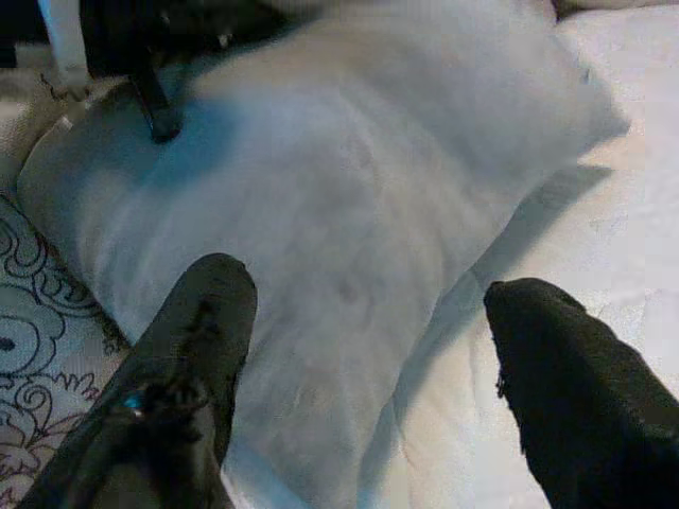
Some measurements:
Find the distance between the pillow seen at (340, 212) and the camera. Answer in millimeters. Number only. 189
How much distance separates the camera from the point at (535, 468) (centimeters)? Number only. 7.5
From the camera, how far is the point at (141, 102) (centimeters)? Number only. 19.8
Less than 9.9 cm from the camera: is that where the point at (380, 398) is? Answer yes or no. no
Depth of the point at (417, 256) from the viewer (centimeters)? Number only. 21.2
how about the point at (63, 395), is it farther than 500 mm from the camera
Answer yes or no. no
